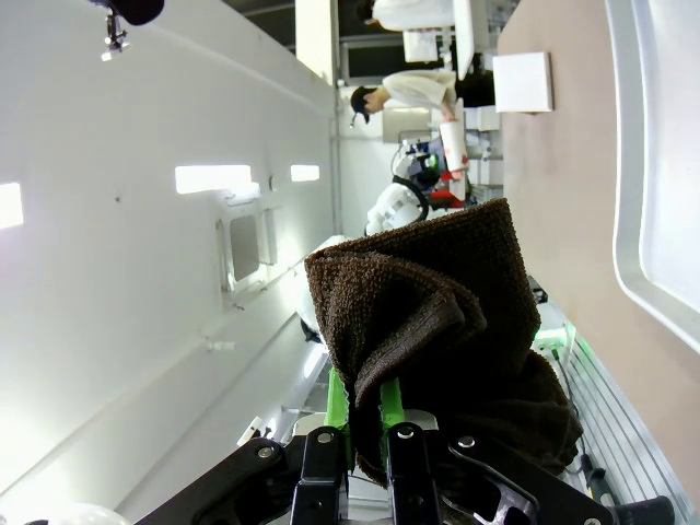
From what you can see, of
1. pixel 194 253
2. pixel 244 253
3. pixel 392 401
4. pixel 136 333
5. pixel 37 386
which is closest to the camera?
pixel 392 401

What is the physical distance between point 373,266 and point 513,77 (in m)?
0.65

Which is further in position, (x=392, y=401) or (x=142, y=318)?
(x=142, y=318)

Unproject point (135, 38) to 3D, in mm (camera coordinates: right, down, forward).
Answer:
(-1296, -1381, 1822)

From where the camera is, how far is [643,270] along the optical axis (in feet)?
1.03

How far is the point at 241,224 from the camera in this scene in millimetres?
3232

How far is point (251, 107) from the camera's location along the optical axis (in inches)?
129.26

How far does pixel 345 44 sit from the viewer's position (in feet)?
16.22

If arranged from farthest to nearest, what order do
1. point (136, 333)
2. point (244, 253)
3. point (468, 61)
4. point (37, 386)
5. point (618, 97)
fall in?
point (244, 253) > point (136, 333) > point (468, 61) > point (37, 386) > point (618, 97)

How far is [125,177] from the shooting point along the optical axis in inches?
76.21

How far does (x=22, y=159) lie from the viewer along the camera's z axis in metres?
1.27

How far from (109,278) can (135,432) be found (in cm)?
90.4

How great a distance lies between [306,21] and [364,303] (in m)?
5.69

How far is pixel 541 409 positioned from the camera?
132 mm

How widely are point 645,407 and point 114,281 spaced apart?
2242 mm

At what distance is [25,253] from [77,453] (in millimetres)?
1013

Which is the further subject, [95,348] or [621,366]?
[95,348]

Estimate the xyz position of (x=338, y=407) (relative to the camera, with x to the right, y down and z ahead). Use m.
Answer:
(-0.005, 0.041, 0.114)

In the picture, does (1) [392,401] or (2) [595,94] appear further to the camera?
(2) [595,94]

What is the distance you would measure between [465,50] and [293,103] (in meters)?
2.88

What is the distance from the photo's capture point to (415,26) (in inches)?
122.44

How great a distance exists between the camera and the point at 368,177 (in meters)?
5.42

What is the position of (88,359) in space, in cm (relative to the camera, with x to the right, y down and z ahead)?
(-134.9, 44.6, 167.5)
